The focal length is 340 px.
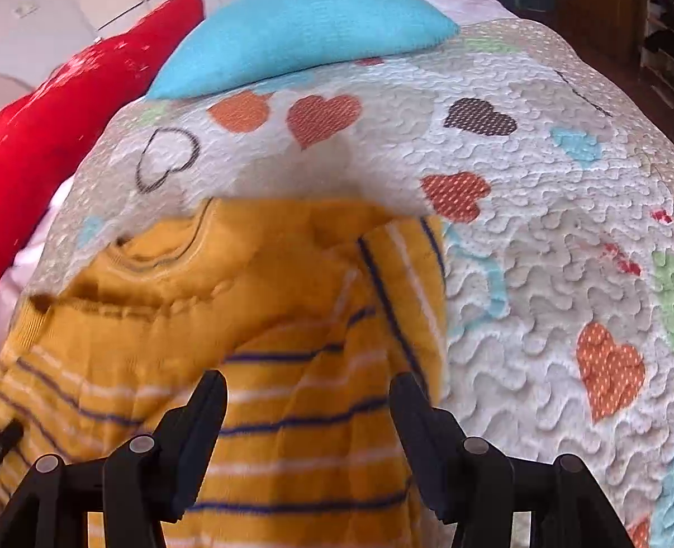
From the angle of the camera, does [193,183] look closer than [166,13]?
Yes

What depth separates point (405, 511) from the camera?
0.126 meters

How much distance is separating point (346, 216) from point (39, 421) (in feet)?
0.994

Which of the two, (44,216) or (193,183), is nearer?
(193,183)

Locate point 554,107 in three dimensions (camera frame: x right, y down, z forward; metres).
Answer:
(0.240, -0.181, 0.287)

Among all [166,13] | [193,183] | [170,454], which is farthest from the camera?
[166,13]

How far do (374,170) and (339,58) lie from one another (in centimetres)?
23.6

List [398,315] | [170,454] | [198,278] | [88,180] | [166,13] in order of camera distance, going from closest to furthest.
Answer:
[170,454]
[398,315]
[198,278]
[88,180]
[166,13]

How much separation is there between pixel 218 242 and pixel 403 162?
175mm

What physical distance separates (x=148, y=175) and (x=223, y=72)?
17.5cm

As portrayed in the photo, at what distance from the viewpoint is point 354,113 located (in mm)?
346

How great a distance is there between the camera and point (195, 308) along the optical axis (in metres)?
0.221

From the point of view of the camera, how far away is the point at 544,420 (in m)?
0.156

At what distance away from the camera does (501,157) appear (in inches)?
10.59

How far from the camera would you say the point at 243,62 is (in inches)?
15.26

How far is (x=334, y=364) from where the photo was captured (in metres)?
0.175

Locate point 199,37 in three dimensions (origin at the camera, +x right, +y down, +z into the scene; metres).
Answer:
(-0.185, -0.341, 0.375)

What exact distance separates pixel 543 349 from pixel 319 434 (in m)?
0.140

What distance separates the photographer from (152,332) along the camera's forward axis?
0.217 metres

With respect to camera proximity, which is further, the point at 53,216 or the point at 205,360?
the point at 53,216

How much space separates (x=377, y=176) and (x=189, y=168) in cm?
23.2

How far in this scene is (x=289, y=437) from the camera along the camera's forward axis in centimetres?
15.7

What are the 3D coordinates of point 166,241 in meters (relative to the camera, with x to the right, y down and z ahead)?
(-0.155, -0.031, 0.286)
